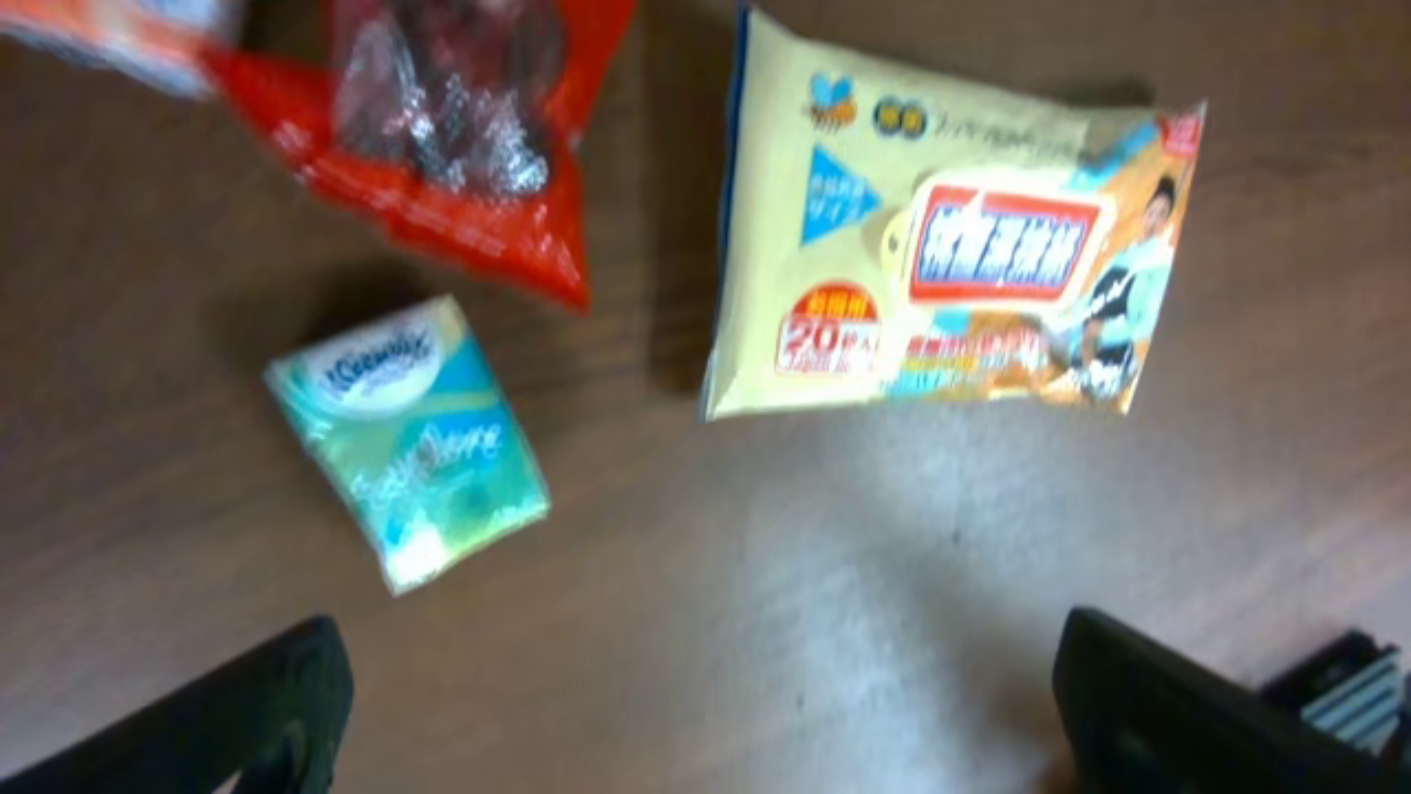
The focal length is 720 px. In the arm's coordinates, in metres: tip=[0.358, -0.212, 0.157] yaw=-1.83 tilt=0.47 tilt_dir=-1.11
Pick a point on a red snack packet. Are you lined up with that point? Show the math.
Red snack packet: at (512, 234)
Where the gripper would land: (532, 423)
Offset right in the image ≈ -0.010 m
Offset up in the image ≈ 0.061 m
Image right, in the arm's axes = (cos(yaw), sin(yaw)) = (cos(-1.83), sin(-1.83)) = (-0.256, -0.967)
Image up, in the arm's axes = (-sin(yaw), cos(yaw)) = (0.967, -0.256)
Move = offset right · image right + offset up · image up = -0.010 · (-0.256, -0.967) + 0.061 · (0.967, -0.256) = (0.062, -0.006) m
Target = tip + move = (0.358, -0.212) + (0.062, -0.006) = (0.420, -0.218) m
Distance to move = √(0.062² + (-0.006)²) = 0.062 m
Lined up (within 0.02 m)? 0.062 ≥ 0.02, so no
